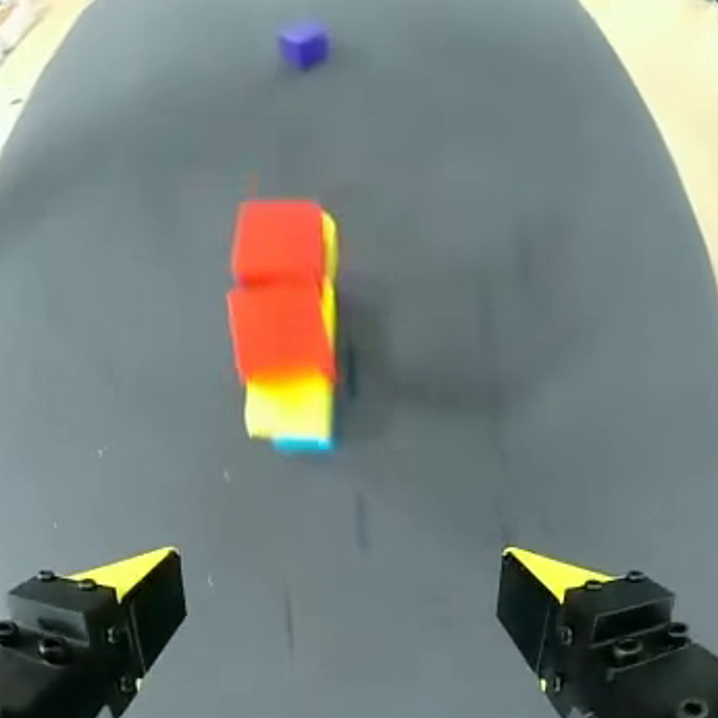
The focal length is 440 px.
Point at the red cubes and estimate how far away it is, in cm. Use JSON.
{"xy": [284, 292], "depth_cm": 14.2}
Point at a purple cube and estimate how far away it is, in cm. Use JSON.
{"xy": [304, 46], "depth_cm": 27.5}
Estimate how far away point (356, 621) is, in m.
0.234
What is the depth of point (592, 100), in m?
0.284
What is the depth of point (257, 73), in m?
0.299
